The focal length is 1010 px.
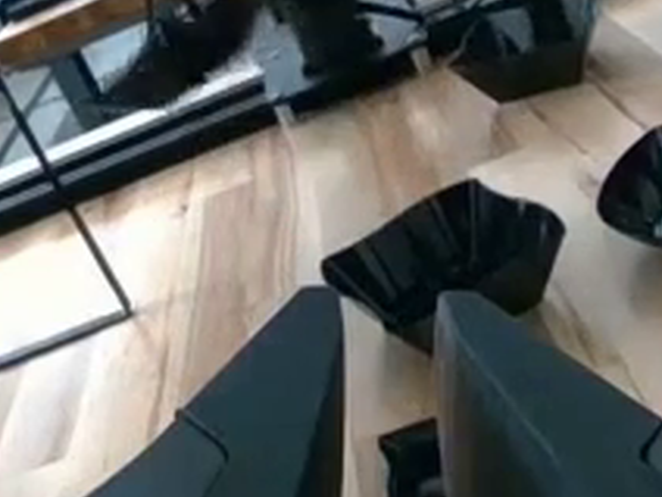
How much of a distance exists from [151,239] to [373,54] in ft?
0.707

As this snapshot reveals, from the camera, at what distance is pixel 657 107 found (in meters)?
0.540

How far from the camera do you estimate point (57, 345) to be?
1.897ft

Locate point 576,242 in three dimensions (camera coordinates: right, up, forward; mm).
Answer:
(109, 4, 456)

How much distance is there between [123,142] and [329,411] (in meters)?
0.752

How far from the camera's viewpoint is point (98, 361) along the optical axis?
54.3cm

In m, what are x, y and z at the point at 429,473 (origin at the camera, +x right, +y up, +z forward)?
(0.034, -0.077, 0.358)

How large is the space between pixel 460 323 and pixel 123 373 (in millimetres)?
443

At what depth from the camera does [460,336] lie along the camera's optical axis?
0.312 ft

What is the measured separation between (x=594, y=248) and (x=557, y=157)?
10.2 centimetres

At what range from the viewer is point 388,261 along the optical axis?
0.448 m

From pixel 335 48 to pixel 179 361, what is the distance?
301mm

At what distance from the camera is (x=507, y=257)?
422 millimetres

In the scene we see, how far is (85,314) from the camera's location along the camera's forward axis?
599mm

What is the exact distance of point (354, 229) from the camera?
555 millimetres

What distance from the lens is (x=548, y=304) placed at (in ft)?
1.392

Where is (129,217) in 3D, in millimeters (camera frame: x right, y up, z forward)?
(-143, 23, 713)
